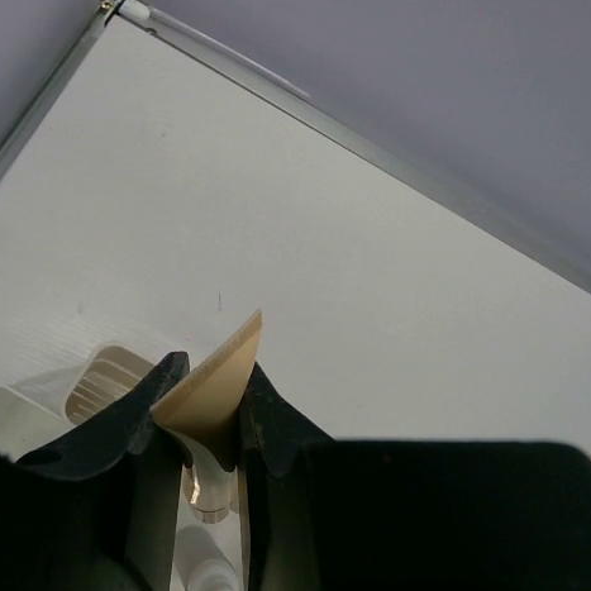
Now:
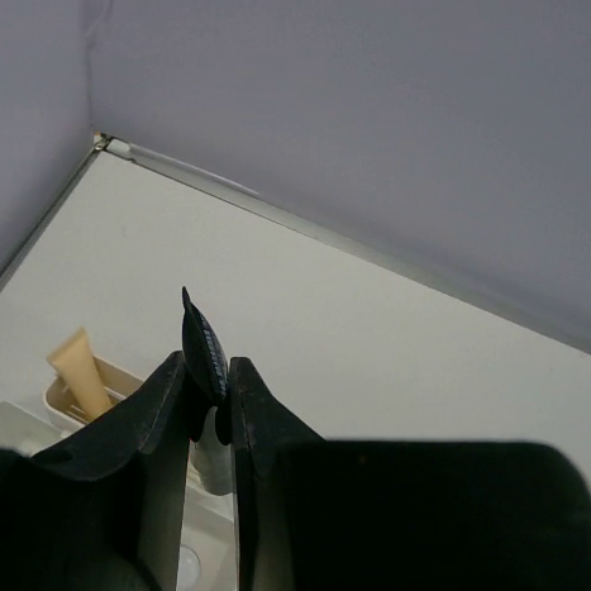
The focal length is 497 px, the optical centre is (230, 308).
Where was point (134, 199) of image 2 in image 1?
[155, 88]
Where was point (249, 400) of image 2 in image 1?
on the gripper
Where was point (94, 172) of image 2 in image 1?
[105, 45]
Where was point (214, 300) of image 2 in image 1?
[249, 234]
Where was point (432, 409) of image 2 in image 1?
[476, 380]
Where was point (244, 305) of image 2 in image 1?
[284, 243]
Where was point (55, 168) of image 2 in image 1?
[51, 34]
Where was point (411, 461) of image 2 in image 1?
on the gripper
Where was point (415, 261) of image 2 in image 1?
[480, 202]
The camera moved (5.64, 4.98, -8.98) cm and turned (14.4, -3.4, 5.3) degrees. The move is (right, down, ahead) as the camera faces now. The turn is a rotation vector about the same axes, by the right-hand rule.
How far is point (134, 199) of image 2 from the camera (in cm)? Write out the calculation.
Same point in image 1: (155, 88)
Lens distortion: small
Corrected for the turn = (155, 88) rotated by (-14.4, 3.4, -5.3) degrees = (176, 232)
Disparity in x = 176 − 134 = 42 px
Pixels from centre = 176 − 230 = -54 px
Depth = (focal length × move right − pixels from centre × move ahead) / disparity = (497 × 5.64 − (-54) × (-8.98)) / 42 = (2803.08 − 484.92) / 42 = 2318.16 / 42 = 55.2 cm
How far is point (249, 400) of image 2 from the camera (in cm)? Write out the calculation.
Same point in image 1: it moves with the camera, so can't triangulate
Estimated depth ≈ 10.4 cm
